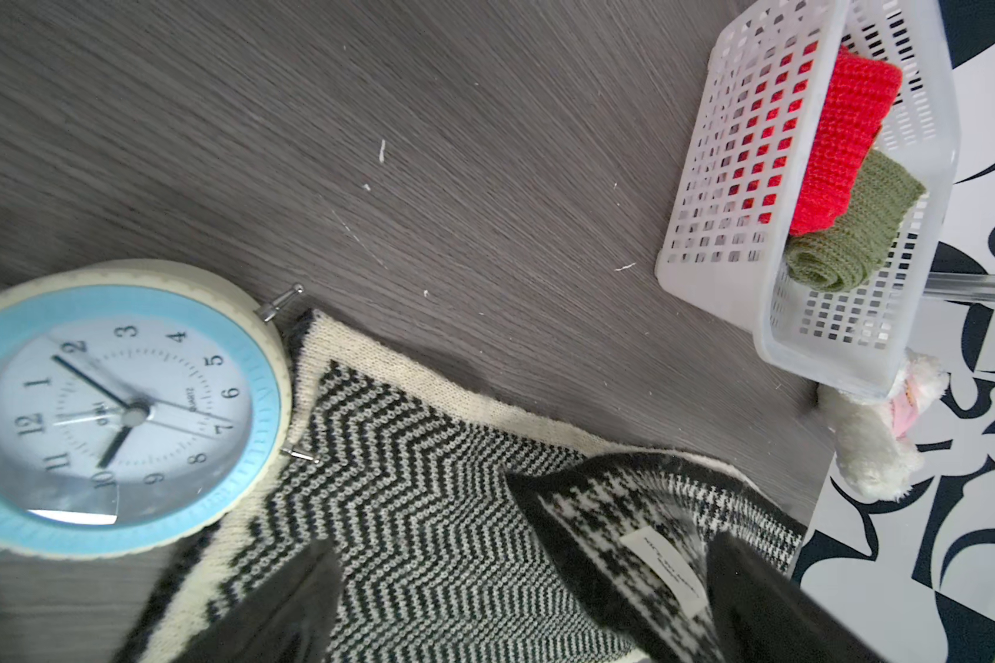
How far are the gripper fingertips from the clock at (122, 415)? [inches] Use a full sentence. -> The Euclidean distance from the gripper fingertips to the clock at (122, 415) is 5in.
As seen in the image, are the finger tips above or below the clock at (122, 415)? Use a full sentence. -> The finger tips appear below the clock at (122, 415) in the image.
